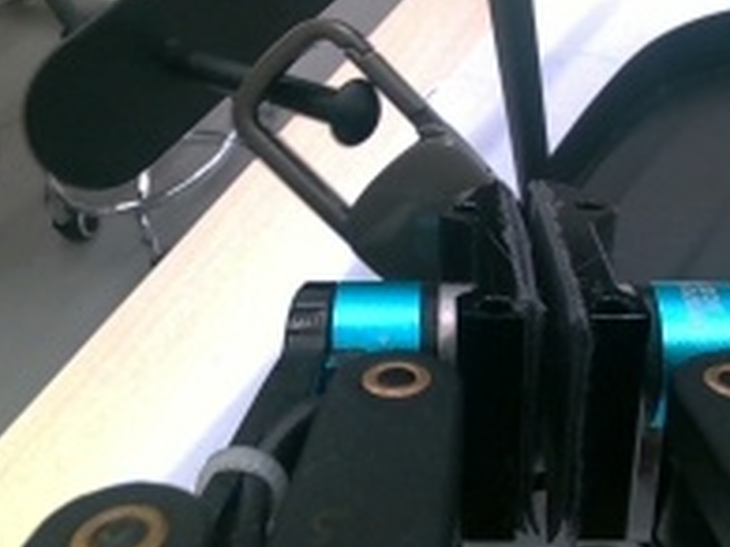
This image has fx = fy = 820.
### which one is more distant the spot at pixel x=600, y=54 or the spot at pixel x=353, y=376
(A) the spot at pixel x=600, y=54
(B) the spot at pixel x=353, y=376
(A) the spot at pixel x=600, y=54

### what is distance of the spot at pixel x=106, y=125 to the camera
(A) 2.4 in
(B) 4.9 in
(B) 4.9 in

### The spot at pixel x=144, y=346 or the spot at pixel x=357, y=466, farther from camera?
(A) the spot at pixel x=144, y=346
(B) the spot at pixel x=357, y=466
(A) the spot at pixel x=144, y=346

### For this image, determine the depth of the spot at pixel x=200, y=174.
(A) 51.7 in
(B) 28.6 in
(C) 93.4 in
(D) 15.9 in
(A) 51.7 in

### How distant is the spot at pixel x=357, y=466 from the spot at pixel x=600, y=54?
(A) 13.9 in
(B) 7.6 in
(A) 13.9 in

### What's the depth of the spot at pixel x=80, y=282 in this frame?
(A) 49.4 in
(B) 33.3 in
(A) 49.4 in

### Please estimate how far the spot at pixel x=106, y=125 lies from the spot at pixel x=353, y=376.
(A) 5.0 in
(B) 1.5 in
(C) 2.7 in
(C) 2.7 in

